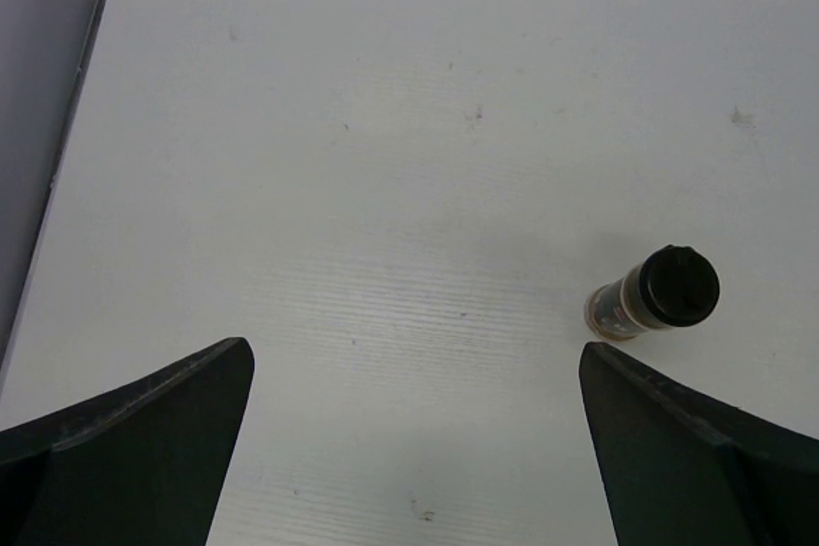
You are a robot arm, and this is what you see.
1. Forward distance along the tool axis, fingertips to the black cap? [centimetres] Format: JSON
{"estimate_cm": 9.6}
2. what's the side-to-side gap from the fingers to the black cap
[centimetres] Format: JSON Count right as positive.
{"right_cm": 12.4}
